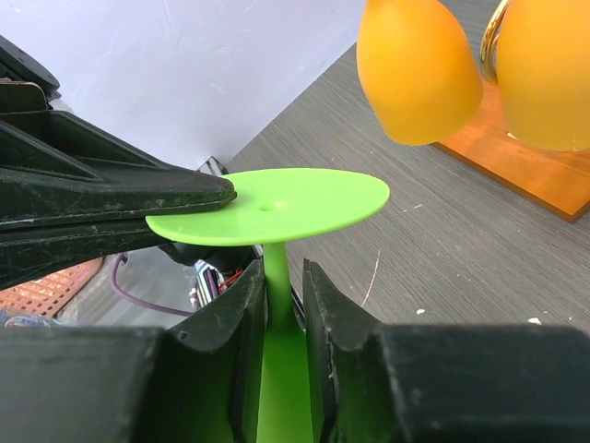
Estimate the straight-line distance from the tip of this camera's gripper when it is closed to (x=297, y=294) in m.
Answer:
0.361

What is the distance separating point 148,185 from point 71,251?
28 mm

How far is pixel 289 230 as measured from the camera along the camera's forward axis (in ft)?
0.311

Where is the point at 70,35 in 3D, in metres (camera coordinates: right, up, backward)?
(-0.364, 0.315, -0.594)

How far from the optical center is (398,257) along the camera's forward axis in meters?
0.448

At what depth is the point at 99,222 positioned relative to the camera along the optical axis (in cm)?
10.2

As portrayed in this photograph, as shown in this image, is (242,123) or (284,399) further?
(242,123)

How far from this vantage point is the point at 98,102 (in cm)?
66.8

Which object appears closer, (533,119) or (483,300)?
(533,119)

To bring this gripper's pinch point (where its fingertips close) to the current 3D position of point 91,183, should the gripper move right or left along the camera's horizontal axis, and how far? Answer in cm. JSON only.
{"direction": "left", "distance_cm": 5.3}

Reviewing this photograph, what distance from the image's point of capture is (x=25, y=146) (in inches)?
4.46

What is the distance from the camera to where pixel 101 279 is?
83.7cm

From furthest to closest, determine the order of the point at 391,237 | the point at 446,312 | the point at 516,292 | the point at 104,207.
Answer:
the point at 391,237
the point at 446,312
the point at 516,292
the point at 104,207

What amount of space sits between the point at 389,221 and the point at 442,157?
0.113 m

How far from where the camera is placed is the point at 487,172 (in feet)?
1.390

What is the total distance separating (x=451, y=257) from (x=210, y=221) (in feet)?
1.219

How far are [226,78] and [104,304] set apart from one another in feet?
1.776

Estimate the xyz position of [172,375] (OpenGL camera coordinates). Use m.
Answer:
(-0.013, -0.016, -0.039)

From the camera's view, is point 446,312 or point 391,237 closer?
point 446,312

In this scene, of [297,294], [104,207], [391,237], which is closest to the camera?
[104,207]

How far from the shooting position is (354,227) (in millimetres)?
508

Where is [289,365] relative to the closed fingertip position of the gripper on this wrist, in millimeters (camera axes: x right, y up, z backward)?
(2, -30, 26)

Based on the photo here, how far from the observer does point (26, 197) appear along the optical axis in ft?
0.302

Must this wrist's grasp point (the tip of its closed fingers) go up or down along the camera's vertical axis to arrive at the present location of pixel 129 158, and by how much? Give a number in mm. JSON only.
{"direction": "up", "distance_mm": 42}

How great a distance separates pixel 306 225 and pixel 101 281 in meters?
0.866

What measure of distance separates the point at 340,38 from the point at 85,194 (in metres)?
0.796

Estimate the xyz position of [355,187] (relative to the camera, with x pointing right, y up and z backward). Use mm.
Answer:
(22, 13, -123)
